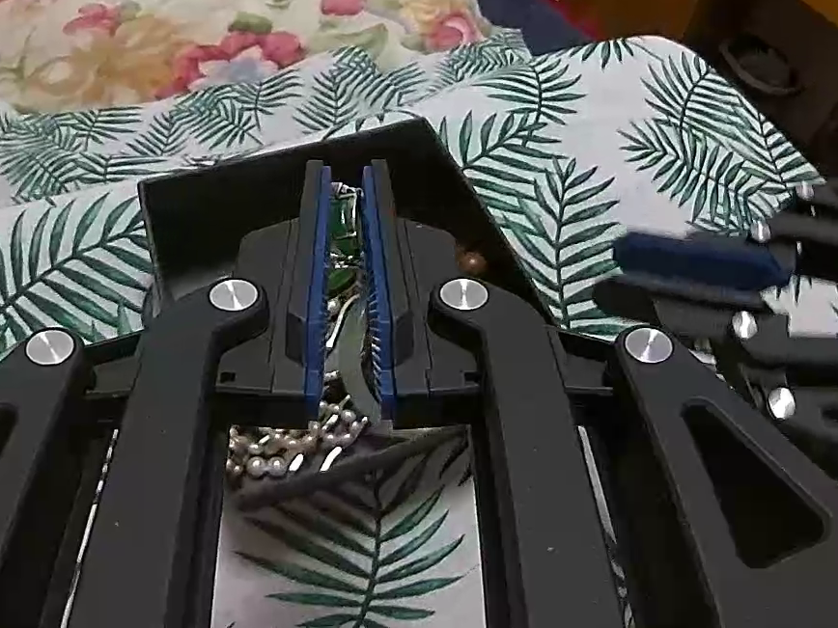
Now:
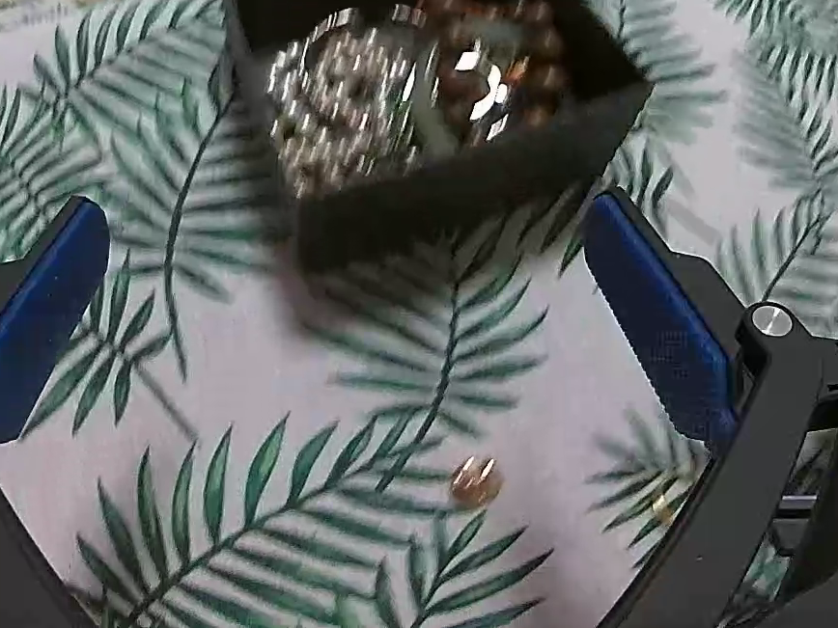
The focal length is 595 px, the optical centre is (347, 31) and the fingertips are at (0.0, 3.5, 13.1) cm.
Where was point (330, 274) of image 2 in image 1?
[264, 510]
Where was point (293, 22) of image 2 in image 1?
[219, 247]
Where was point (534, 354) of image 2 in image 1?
[450, 574]
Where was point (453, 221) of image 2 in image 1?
[376, 466]
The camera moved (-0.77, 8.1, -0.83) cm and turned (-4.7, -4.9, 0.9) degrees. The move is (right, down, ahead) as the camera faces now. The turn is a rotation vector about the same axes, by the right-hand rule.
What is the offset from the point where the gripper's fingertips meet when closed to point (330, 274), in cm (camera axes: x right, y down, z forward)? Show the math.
Same point in image 1: (264, 510)
Lens distortion: too large to triangulate
Estimated depth ≈ 19.2 cm
Right of the camera ≈ -0.6 cm
Down from the camera ≈ 8.3 cm
From the fingertips = (right, down, depth) − fingertips = (-0.6, 8.3, 19.2) − (0.0, 3.5, 13.1) = (-0.6, 4.8, 6.1) cm
Would the fingertips close on that exact spot? no
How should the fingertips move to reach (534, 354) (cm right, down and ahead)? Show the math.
Same point in image 1: (450, 574)
Lens distortion: too large to triangulate
Estimated depth ≈ 16.9 cm
Right of the camera ≈ 6.2 cm
Down from the camera ≈ 10.7 cm
From the fingertips = (right, down, depth) − fingertips = (6.2, 10.7, 16.9) − (0.0, 3.5, 13.1) = (6.2, 7.2, 3.8) cm
Would the fingertips close on that exact spot? no
